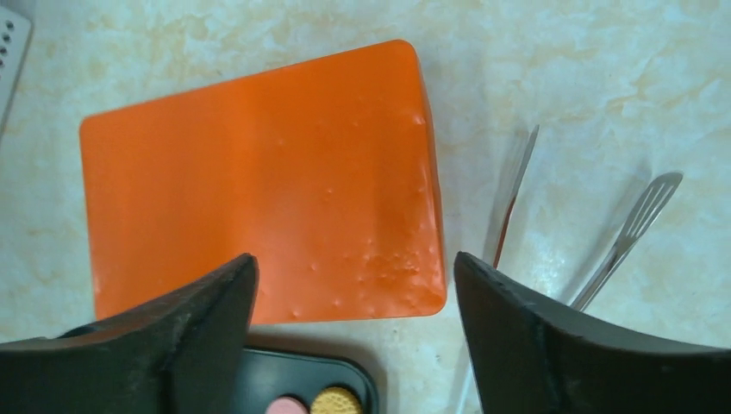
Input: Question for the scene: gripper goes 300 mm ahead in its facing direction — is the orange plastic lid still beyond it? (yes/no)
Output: no
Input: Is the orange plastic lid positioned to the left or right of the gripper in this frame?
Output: Measured against the claw, the orange plastic lid lies left.
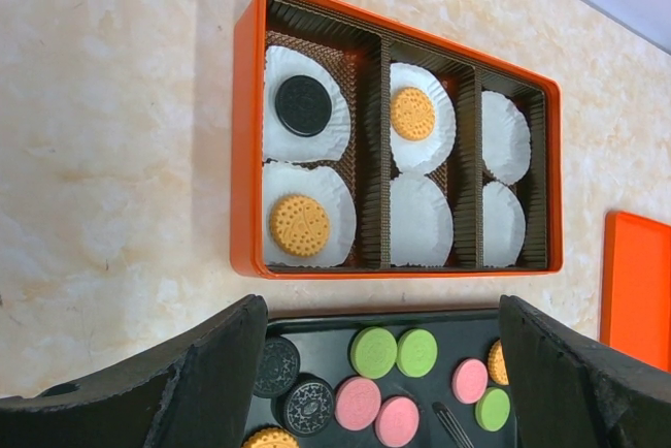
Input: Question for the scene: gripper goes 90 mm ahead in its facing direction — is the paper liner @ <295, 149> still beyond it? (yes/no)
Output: yes
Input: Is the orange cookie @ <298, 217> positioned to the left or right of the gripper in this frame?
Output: Measured against the claw, the orange cookie @ <298, 217> lies left.
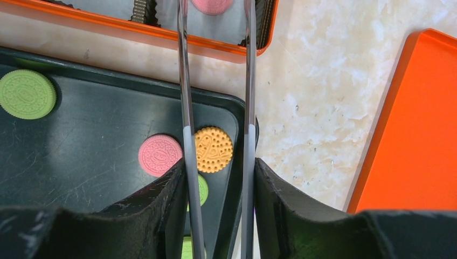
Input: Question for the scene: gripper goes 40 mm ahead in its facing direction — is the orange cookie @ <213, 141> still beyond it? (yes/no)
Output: yes
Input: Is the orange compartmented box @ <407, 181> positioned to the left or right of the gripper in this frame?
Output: Measured against the claw, the orange compartmented box @ <407, 181> lies right.
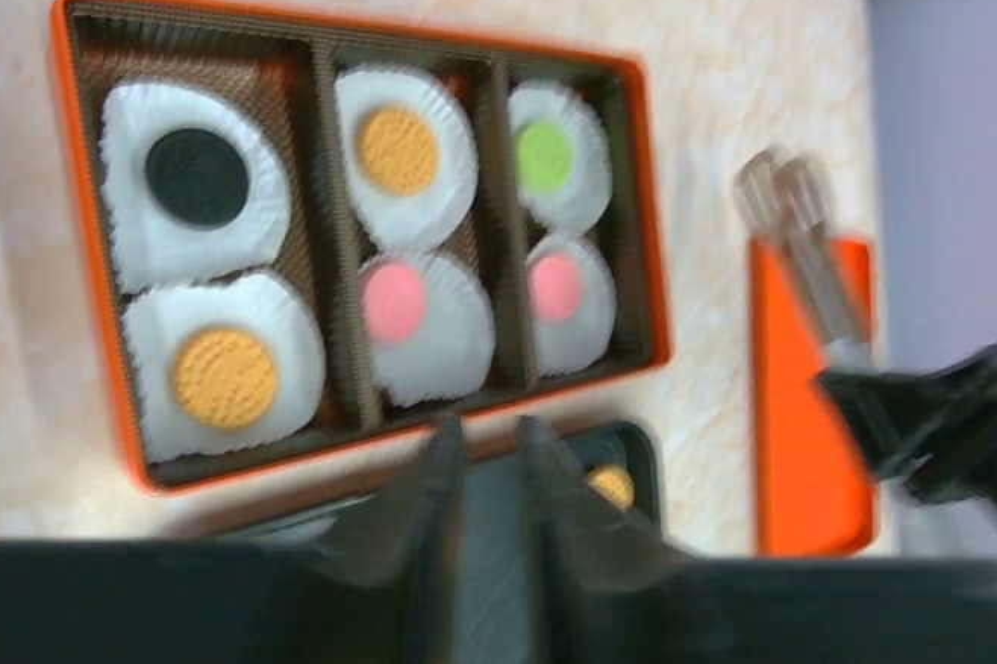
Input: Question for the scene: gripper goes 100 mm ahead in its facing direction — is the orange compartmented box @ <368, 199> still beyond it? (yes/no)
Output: yes
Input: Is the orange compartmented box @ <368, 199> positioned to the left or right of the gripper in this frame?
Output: Measured against the claw, the orange compartmented box @ <368, 199> lies left.
